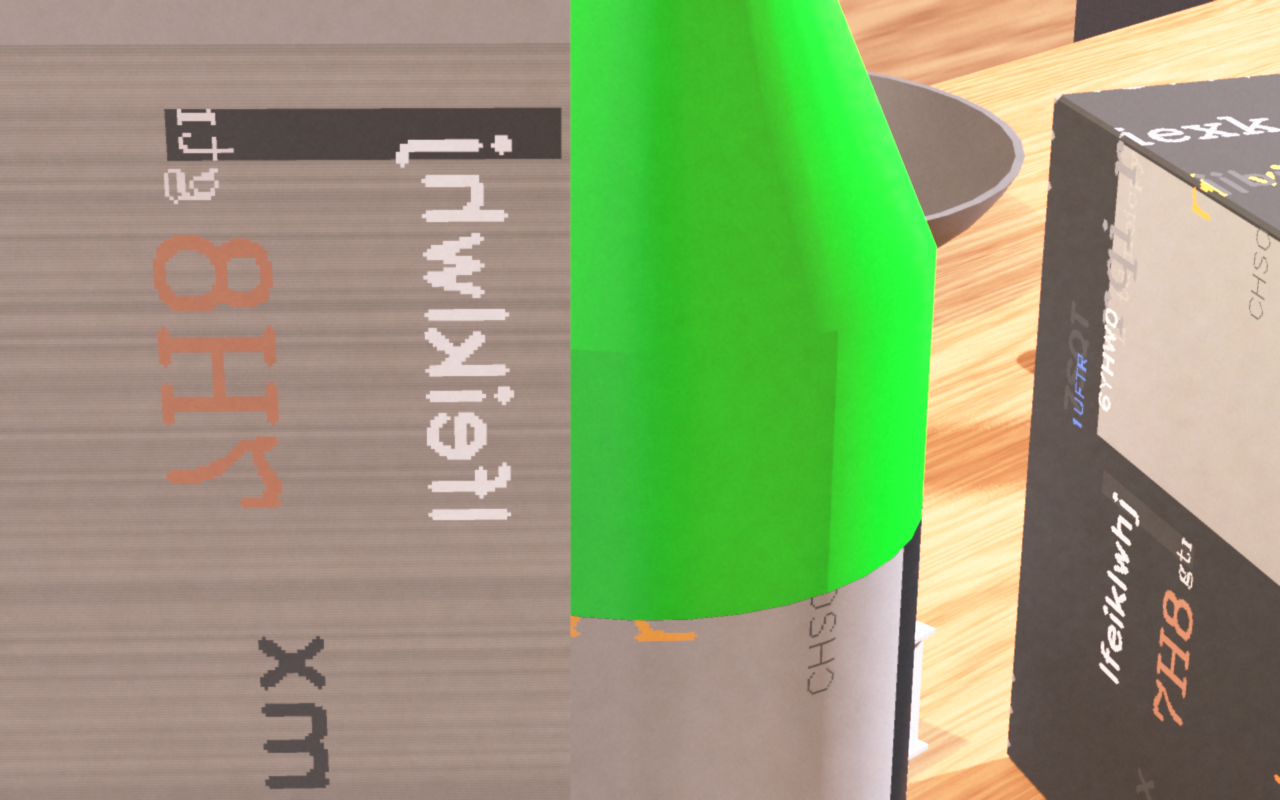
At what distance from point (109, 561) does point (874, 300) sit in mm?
150

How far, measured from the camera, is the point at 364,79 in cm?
19.5

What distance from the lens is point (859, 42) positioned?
1.338m

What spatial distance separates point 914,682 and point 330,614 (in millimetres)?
399

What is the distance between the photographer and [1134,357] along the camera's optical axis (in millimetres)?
527

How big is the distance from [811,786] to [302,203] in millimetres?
181

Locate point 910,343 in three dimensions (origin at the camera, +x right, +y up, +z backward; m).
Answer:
(0.034, 0.007, -0.350)

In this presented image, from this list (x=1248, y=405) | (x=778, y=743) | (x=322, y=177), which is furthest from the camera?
(x=1248, y=405)

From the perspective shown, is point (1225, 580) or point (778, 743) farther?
point (1225, 580)

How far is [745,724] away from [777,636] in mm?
13

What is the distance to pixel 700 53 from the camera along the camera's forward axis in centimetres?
32.9

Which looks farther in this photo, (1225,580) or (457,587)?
(1225,580)

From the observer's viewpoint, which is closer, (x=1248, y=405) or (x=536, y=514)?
(x=536, y=514)

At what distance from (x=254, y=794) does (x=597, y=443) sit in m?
0.122

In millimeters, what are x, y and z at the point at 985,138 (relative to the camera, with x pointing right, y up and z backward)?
(113, 85, -904)

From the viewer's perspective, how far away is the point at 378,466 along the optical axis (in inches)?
8.15

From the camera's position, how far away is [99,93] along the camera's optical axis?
0.638ft

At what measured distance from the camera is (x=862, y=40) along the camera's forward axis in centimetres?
133.9

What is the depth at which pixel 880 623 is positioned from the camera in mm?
361

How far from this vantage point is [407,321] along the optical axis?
20.2 cm

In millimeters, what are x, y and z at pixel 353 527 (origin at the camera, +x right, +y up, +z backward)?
(-22, -10, -209)

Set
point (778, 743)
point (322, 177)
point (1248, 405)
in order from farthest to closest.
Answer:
1. point (1248, 405)
2. point (778, 743)
3. point (322, 177)

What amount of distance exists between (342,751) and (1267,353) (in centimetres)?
29.8
